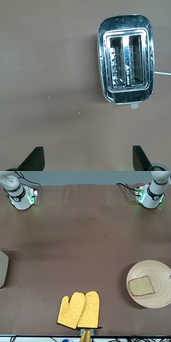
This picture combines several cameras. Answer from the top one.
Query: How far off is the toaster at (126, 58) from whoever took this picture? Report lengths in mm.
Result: Around 421 millimeters.
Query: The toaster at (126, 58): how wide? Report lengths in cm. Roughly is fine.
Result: Around 15 centimeters.
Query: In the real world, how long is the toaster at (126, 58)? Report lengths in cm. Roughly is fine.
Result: Around 24 centimeters.
